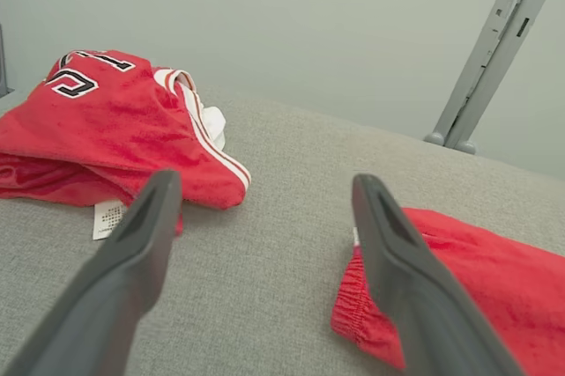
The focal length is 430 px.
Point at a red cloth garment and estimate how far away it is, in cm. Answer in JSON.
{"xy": [106, 126], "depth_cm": 28.3}
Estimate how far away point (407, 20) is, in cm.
81.1
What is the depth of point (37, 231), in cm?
28.1
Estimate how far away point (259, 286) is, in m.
0.278
